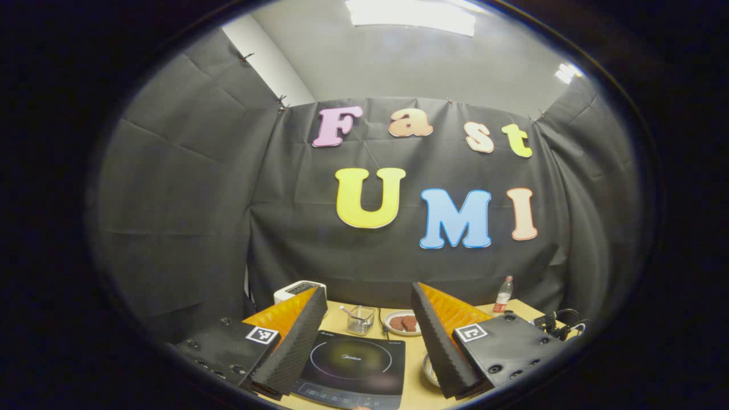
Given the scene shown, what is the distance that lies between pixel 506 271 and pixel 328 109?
1.595 meters

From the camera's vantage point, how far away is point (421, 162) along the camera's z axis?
2.978ft

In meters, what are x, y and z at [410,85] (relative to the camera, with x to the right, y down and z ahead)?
(0.641, -1.947, 1.952)

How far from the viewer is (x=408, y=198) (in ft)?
2.893

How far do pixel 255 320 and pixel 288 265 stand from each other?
0.943m

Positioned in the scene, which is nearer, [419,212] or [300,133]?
[419,212]

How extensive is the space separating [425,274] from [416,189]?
1.561 feet

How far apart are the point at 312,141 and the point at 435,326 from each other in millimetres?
1178

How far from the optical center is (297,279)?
0.889 meters

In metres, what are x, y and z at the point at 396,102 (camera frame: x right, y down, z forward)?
(0.217, -0.805, 1.034)

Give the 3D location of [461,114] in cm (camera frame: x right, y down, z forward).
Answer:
(63.7, -69.9, 93.2)

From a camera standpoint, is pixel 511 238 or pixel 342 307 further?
pixel 511 238

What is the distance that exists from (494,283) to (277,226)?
1.224 metres

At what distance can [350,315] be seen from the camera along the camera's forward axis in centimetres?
55.2

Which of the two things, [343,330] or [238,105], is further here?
[238,105]

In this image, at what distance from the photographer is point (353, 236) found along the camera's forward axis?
88.2cm

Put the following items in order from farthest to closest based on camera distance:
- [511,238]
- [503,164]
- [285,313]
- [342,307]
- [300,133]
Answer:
[300,133]
[503,164]
[511,238]
[342,307]
[285,313]

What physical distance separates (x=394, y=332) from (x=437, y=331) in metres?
0.673

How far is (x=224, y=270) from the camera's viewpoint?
2.180ft

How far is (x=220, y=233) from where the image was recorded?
2.252 feet

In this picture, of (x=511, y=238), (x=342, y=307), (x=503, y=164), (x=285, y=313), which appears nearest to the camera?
(x=285, y=313)

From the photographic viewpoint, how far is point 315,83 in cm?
209.5

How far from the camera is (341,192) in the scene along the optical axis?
3.057 feet
